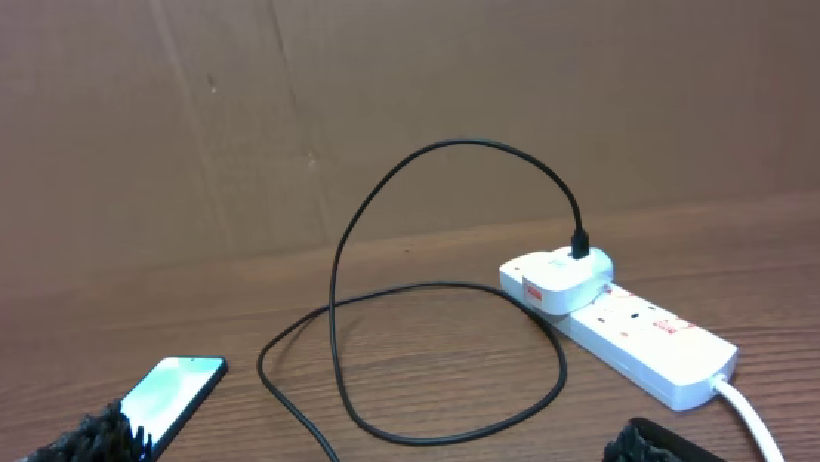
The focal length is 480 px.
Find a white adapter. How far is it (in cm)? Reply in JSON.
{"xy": [557, 282], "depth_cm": 37.5}
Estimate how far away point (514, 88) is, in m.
0.543
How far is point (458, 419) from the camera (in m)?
0.336
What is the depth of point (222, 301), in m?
0.567
